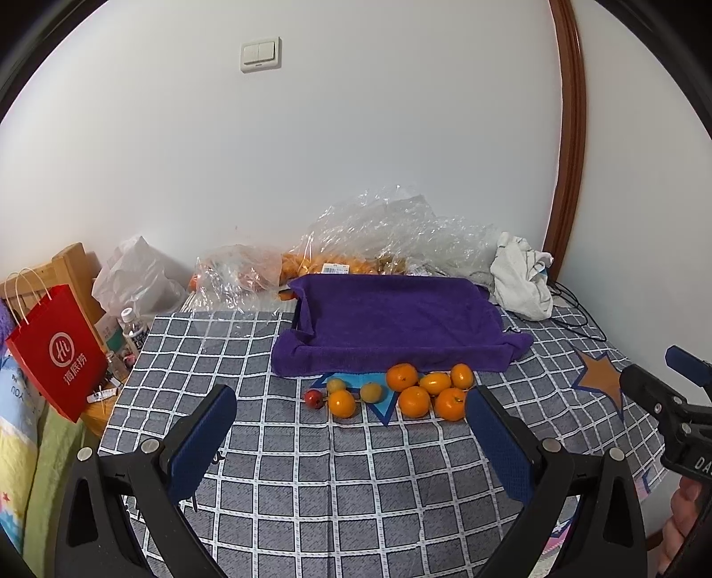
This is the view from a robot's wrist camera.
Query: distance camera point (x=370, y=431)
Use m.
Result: 0.294 metres
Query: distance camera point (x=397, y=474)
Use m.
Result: 0.249 metres
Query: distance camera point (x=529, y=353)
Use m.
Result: 0.386 metres
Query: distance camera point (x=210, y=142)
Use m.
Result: 0.475 metres
